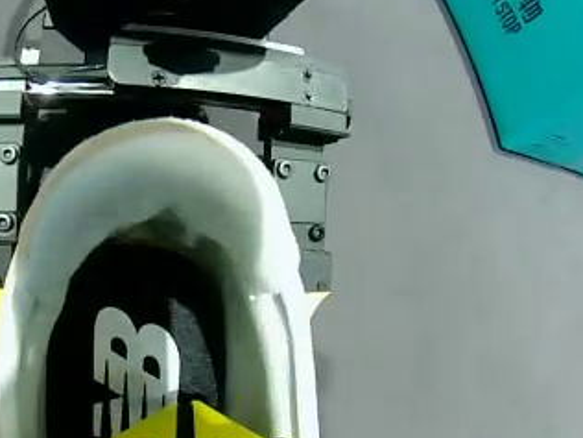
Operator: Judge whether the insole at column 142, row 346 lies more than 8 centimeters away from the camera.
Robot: yes
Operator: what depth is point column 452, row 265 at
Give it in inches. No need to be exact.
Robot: about 9 inches
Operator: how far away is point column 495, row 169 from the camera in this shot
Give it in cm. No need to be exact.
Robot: about 28 centimeters
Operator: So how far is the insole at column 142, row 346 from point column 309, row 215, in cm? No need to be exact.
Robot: about 7 centimeters
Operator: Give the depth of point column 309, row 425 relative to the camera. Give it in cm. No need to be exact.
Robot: about 8 centimeters
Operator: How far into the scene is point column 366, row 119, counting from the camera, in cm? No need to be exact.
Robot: about 23 centimeters
